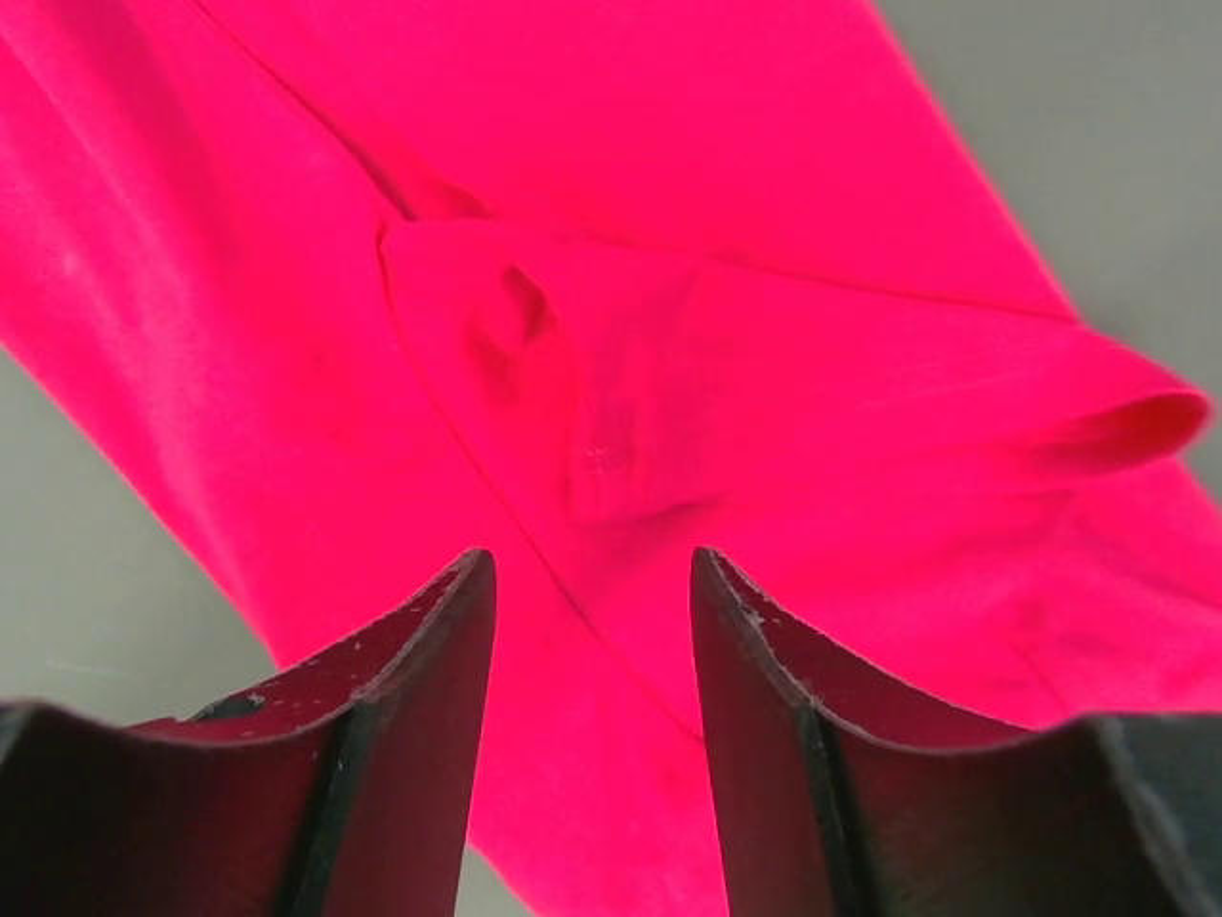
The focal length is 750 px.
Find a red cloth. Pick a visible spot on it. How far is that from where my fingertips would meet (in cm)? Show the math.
Where the fingertips would meet: at (592, 566), depth ≈ 14.9 cm
Red cloth: at (629, 384), depth ≈ 19.3 cm
Ahead = object depth - fingertip depth = 19.3 - 14.9 = 4.4 cm
Right of the fingertips ≈ 0.8 cm
Down from the fingertips ≈ -4.1 cm
Straight-line distance = sqrt(ahead^2 + right^2 + down^2) = sqrt(4.4^2 + 0.8^2 + (-4.1)^2) = 6.1 cm
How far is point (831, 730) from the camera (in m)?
0.066
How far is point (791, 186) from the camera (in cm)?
18.9
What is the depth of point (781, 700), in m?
0.079
